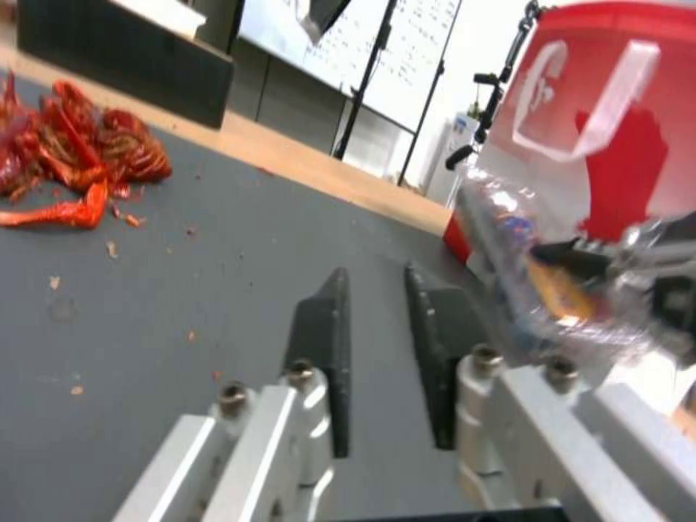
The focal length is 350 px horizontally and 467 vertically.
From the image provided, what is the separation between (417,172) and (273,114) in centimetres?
133.8

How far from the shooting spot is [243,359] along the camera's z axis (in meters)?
0.192

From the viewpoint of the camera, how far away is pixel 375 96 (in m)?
2.660

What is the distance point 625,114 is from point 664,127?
0.114ft

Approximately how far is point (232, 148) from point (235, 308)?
0.298m

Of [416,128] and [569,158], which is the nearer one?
[569,158]

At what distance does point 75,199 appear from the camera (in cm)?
22.8

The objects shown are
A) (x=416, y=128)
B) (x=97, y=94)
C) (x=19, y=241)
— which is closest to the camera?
(x=19, y=241)

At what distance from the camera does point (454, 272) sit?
0.490 metres

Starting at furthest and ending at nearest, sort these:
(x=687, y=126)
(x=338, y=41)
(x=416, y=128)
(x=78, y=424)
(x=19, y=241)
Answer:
1. (x=416, y=128)
2. (x=338, y=41)
3. (x=687, y=126)
4. (x=19, y=241)
5. (x=78, y=424)

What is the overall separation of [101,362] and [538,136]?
472 millimetres

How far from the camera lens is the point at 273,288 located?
0.842 ft

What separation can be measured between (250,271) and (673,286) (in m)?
0.299

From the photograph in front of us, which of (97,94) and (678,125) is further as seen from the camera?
(97,94)

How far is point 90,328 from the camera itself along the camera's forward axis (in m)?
0.162

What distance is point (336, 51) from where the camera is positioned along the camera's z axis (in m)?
2.421

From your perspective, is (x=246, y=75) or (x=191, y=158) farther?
(x=246, y=75)

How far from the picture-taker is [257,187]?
15.74 inches

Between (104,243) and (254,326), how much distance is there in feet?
0.321

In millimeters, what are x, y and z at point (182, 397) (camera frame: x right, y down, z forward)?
(-74, 45, 157)

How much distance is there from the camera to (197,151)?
0.404 m

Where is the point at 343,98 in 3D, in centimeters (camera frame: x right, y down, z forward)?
(-3.5, -97.9, 278.4)

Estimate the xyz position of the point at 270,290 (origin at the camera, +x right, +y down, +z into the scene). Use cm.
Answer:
(-5.6, 1.4, 25.5)
